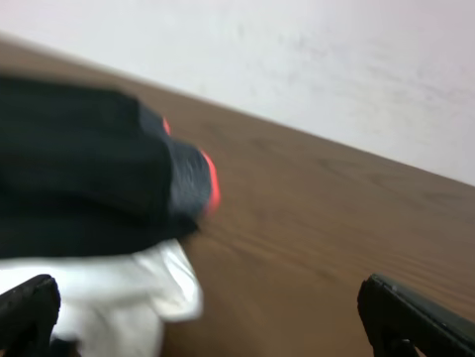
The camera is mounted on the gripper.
Which side of the frame should the arm head for if it wants to avoid the black cloth at pixel <32, 165>: right or left?

right

If the robot turns its camera a little to the left, does the white garment at pixel <126, 293> move toward the middle of the view?

yes

